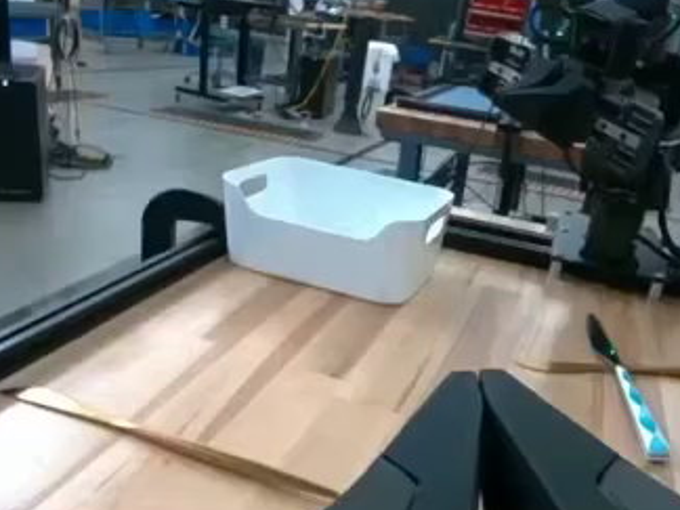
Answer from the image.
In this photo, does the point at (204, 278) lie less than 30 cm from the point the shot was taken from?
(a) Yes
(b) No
(b)

